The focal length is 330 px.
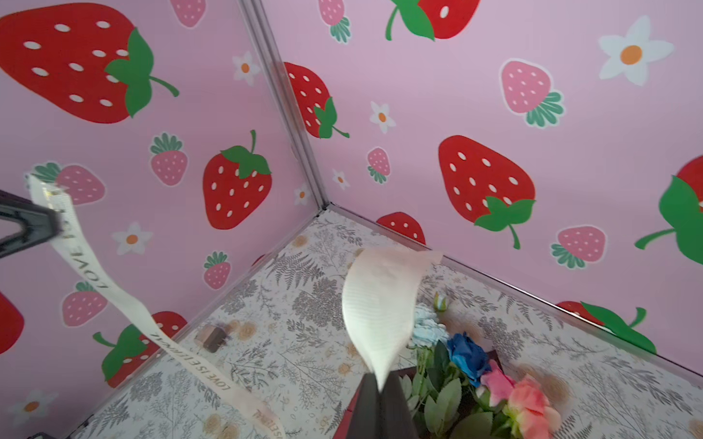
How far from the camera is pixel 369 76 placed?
58.6cm

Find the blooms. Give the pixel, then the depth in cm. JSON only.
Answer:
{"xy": [470, 362], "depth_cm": 46.7}

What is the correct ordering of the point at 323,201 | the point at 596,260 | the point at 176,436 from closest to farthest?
1. the point at 596,260
2. the point at 176,436
3. the point at 323,201

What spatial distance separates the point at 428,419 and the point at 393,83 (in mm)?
499

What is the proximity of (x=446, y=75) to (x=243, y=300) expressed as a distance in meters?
0.612

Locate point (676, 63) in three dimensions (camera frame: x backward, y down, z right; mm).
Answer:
(-288, -144, 321)

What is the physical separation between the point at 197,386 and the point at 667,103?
81.0 cm

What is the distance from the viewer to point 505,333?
556mm

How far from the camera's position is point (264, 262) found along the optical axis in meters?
0.847

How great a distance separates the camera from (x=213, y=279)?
2.710 ft

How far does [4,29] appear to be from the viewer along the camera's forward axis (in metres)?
0.477

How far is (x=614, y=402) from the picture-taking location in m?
0.445

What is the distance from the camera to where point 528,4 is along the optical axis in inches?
13.74

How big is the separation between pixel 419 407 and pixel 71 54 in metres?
0.727

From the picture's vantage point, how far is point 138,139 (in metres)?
0.624

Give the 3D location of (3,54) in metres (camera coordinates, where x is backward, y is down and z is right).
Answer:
(-0.484, -0.212, -0.471)

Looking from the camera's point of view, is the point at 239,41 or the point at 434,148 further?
the point at 239,41

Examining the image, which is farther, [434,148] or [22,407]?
[22,407]
